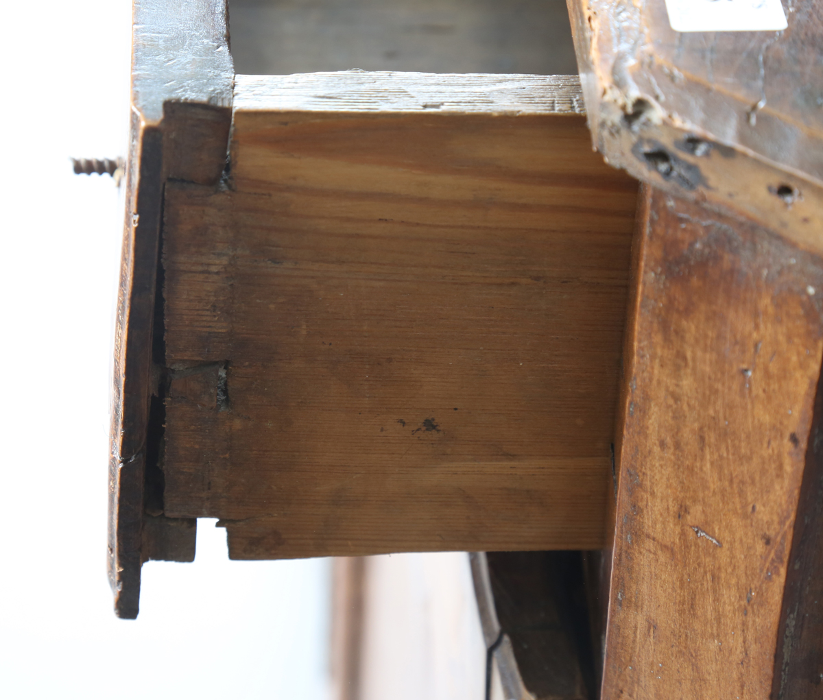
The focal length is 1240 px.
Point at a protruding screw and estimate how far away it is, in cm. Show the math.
Pixel: (99, 167)
Endpoints: (71, 163), (122, 169)
Apparent size = √((122 − 71)² + (169 − 163)²) = 51 px
True size ≈ 1.4 cm
Distance from the camera = focal length × true size ÷ apparent size = 1240 × 1.4 ÷ 51 = 34.0 cm
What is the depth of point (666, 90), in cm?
20.3
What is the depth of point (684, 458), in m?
0.233
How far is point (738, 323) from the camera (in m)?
0.216
